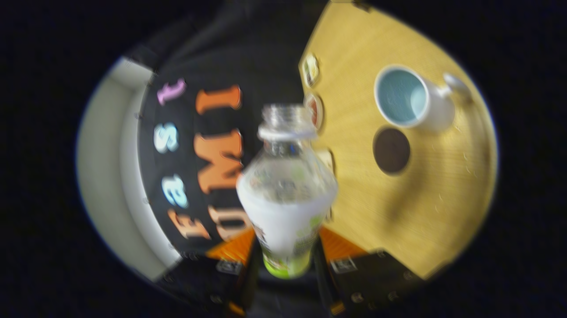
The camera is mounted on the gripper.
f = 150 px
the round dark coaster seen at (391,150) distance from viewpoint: 26 centimeters
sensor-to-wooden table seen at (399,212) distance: 23 centimeters
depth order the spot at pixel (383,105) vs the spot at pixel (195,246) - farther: the spot at pixel (195,246)
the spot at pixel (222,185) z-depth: 73 centimeters
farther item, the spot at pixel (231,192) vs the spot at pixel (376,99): the spot at pixel (231,192)
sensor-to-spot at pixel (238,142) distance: 71 centimeters
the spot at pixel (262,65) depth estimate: 69 centimeters
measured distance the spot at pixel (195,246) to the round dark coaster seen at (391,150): 128 centimeters
